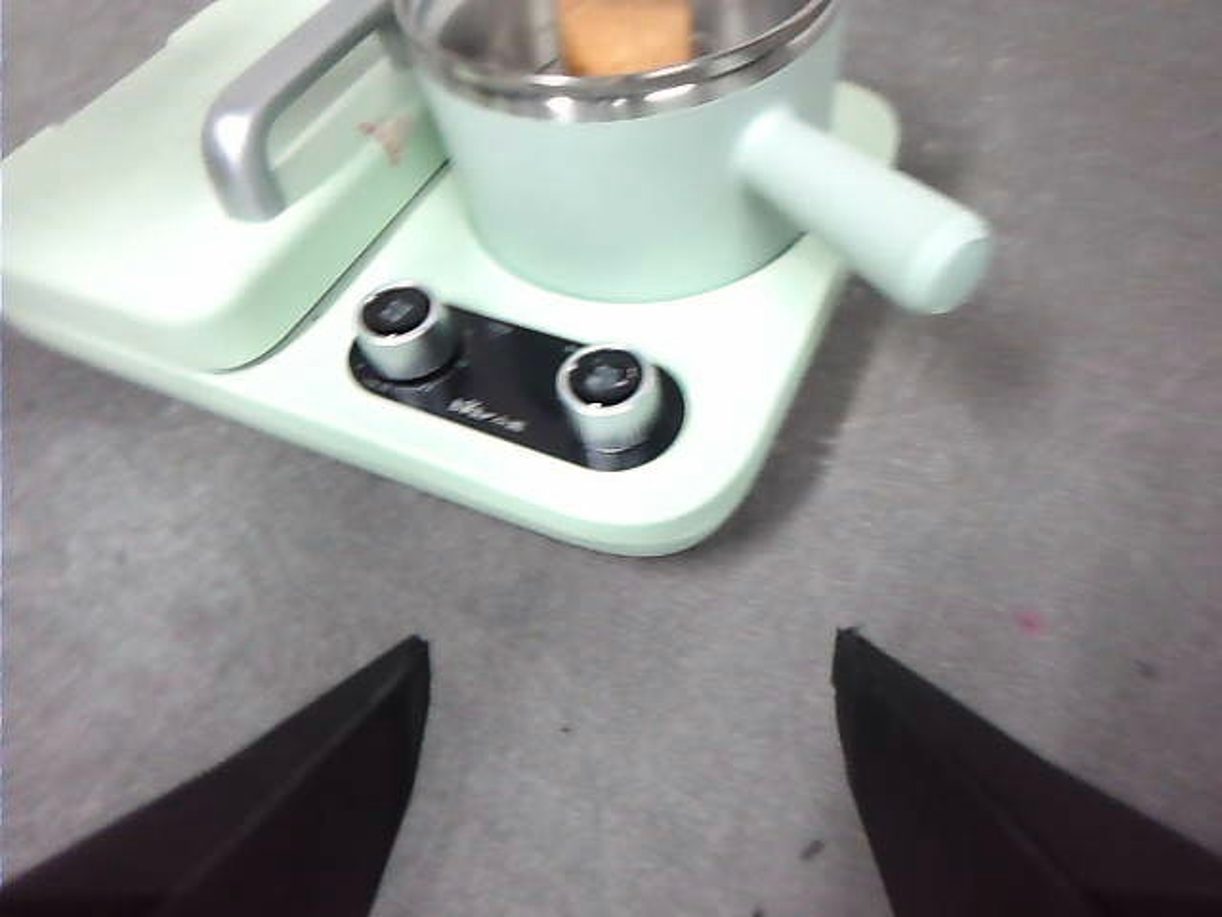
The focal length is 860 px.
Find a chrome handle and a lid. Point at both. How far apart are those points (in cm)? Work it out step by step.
Chrome handle: pixel (239, 123), depth ≈ 31.2 cm
Lid: pixel (125, 249), depth ≈ 33.3 cm
Difference across the image ≈ 6.7 cm
Depth difference = 33.3 - 31.2 = 2.1 cm
Total distance = √(difference across the image² + depth difference²) = √(6.7² + 2.1²) = 7.0 cm
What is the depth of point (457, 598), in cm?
32.8
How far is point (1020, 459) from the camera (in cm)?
33.5
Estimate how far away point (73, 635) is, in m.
0.337
